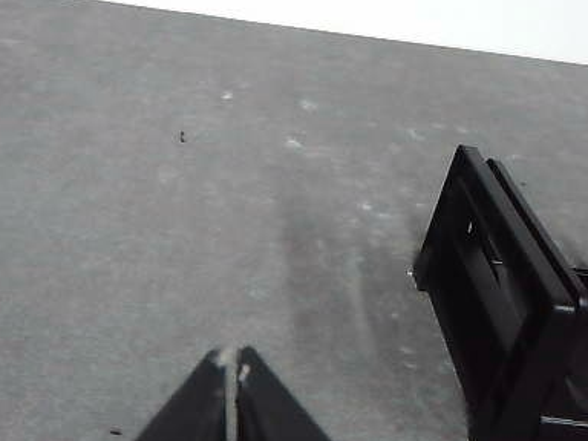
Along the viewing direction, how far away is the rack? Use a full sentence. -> The rack lies at roughly 26.2cm from the camera.
